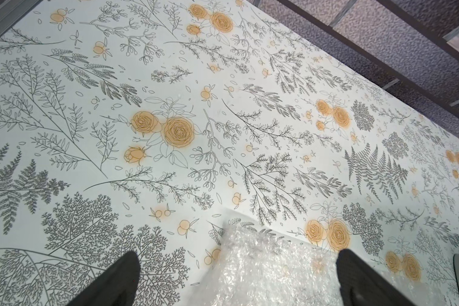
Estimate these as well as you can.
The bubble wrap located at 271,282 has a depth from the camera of 235 mm.
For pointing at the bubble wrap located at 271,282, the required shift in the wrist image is down.
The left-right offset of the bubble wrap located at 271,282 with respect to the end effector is 42 mm to the right.
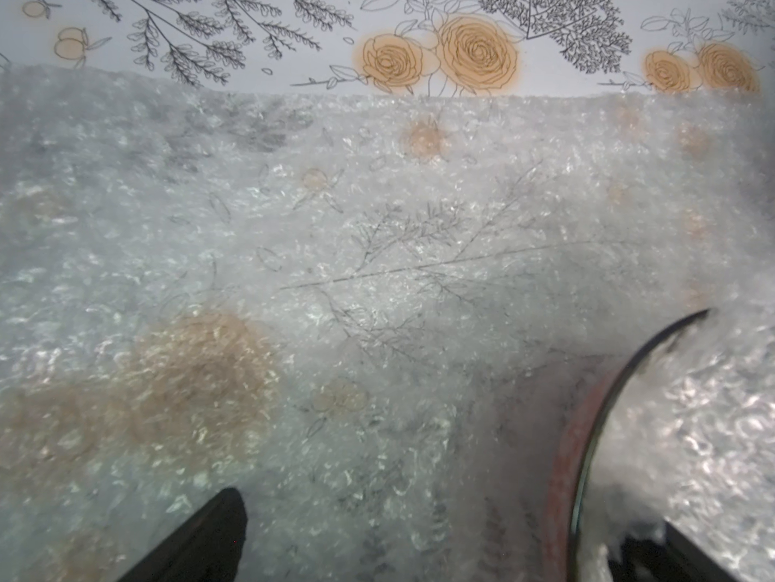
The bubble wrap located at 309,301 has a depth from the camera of 129 mm.
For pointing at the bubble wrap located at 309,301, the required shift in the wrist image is up.
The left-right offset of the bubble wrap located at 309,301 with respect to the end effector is 38 mm to the left.
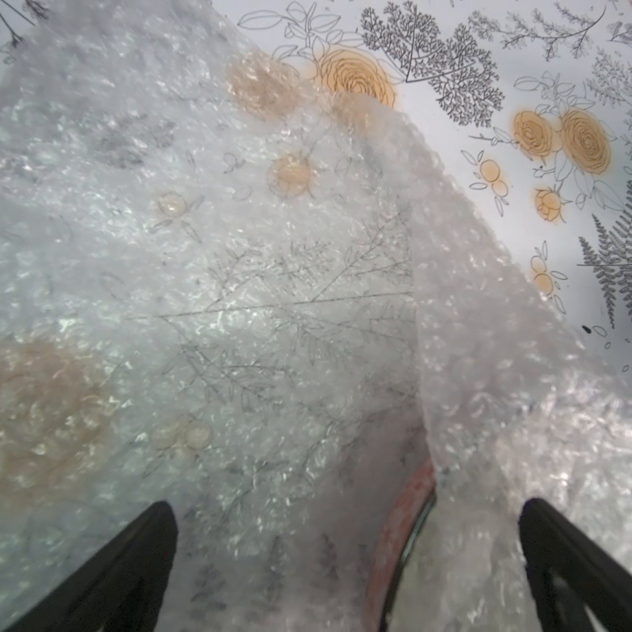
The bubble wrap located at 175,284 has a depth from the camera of 124 mm.
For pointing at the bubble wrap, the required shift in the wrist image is up.
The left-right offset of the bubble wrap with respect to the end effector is 59 mm to the left.
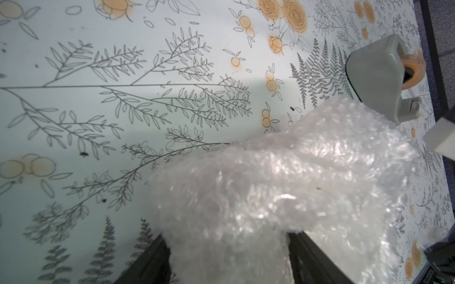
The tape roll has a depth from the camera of 195 mm.
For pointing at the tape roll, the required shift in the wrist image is up.
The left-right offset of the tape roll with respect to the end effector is 224 mm to the right.
